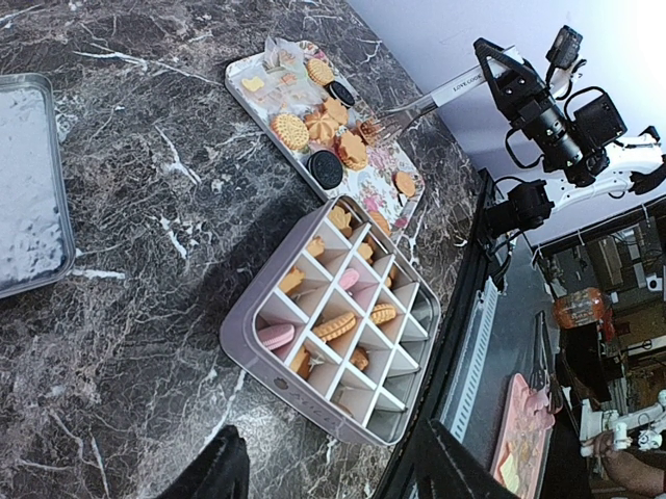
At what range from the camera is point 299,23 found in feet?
1.680

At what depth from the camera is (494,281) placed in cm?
65.0

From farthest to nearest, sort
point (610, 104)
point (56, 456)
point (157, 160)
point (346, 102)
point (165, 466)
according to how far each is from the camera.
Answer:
point (346, 102) → point (610, 104) → point (157, 160) → point (165, 466) → point (56, 456)

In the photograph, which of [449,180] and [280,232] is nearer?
[280,232]

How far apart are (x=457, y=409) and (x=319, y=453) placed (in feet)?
0.801

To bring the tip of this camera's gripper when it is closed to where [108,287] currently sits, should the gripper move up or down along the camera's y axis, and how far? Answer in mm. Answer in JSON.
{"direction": "up", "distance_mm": 27}

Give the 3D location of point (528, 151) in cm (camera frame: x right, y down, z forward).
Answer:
(50.0, -24.4, 75.6)

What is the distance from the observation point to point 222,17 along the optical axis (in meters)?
0.396

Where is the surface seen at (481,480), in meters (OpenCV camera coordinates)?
(0.033, 0.048, 0.059)

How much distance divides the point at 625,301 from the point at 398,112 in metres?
4.698

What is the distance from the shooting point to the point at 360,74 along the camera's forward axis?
57.7cm

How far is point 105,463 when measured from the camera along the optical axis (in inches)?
7.18

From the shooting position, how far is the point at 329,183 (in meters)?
0.397

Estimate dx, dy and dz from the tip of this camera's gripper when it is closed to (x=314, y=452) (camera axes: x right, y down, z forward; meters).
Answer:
(-0.011, 0.130, 0.199)

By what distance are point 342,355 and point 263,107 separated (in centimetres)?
27.8

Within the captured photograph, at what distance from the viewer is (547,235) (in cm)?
86.4

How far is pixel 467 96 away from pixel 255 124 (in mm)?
588

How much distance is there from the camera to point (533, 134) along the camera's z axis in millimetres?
391

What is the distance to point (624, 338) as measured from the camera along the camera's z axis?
3.055 metres

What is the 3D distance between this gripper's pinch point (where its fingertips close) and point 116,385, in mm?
192

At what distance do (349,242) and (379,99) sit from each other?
0.367 m

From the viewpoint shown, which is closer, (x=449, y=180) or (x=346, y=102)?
(x=346, y=102)

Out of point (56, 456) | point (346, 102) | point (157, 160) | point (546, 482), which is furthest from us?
point (546, 482)

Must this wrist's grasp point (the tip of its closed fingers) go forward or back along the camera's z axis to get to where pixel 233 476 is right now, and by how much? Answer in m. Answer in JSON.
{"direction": "back", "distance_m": 0.025}

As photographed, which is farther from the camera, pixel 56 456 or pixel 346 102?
pixel 346 102

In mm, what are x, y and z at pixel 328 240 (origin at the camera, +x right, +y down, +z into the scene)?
(4, -10, 332)

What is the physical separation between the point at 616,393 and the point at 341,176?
4.210 metres
